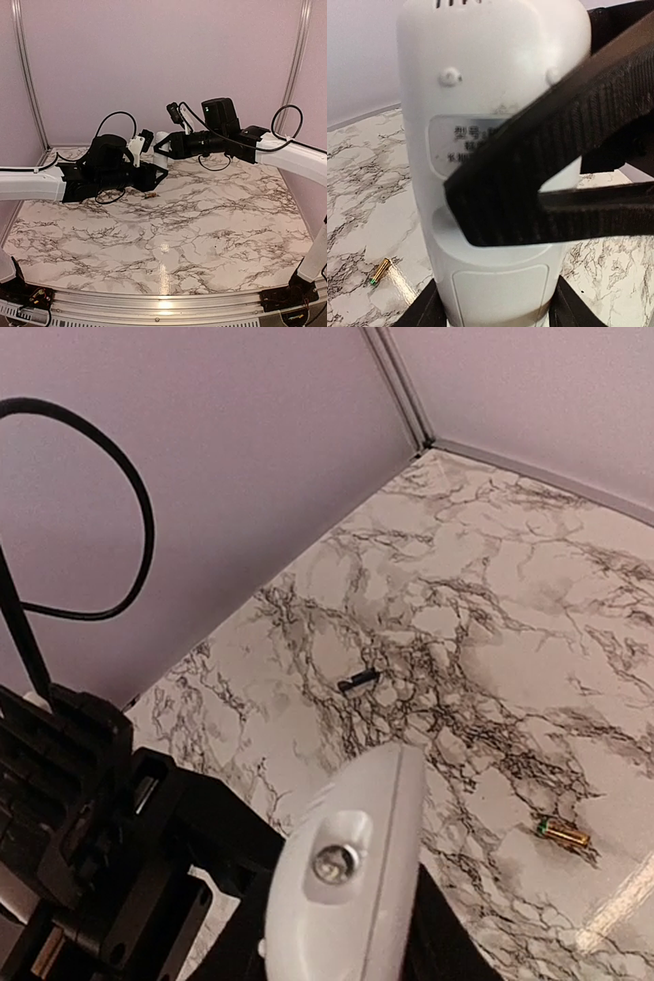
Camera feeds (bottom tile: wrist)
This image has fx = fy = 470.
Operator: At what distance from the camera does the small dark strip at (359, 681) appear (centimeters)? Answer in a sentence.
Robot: The depth of the small dark strip at (359, 681) is 48.7 cm.
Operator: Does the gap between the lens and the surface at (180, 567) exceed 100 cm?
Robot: no
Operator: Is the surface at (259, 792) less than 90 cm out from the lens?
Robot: yes
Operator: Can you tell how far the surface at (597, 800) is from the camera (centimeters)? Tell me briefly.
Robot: The surface at (597, 800) is at a depth of 31.0 cm.
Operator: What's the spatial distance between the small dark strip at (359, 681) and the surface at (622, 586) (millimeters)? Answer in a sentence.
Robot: The real-world distance between the small dark strip at (359, 681) and the surface at (622, 586) is approximately 290 mm.
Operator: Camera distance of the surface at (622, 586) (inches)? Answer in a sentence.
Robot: In this image, the depth of the surface at (622, 586) is roughly 15.8 in.
